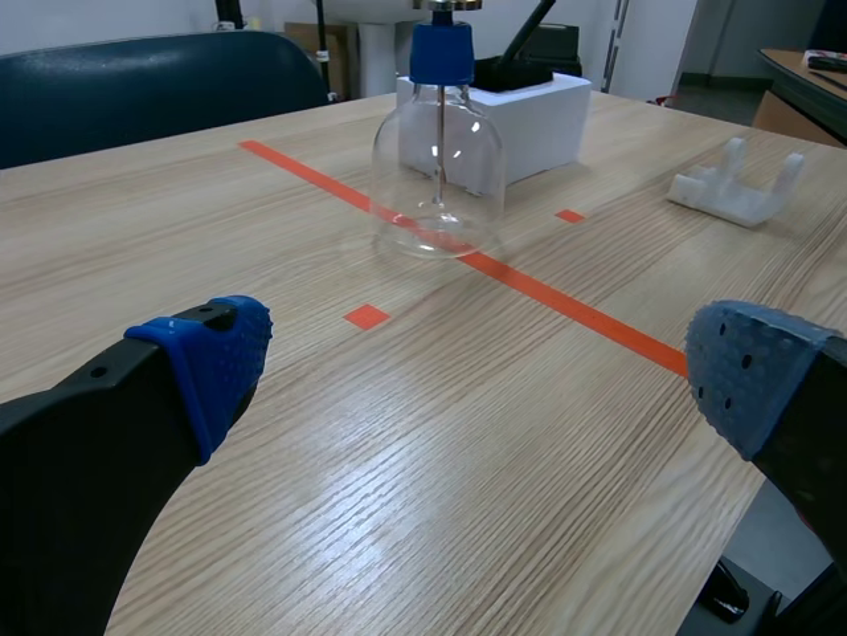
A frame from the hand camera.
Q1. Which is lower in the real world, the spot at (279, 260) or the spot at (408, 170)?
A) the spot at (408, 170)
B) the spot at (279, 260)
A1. B)

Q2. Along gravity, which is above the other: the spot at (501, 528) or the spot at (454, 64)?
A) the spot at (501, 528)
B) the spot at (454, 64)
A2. B)

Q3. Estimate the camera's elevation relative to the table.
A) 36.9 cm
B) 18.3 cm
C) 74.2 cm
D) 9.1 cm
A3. B)

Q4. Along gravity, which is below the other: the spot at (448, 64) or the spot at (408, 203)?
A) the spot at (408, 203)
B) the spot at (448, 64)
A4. A)

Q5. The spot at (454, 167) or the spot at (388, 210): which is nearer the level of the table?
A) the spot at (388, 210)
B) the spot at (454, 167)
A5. A)

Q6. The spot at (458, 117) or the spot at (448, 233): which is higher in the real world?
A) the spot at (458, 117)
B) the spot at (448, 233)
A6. A)

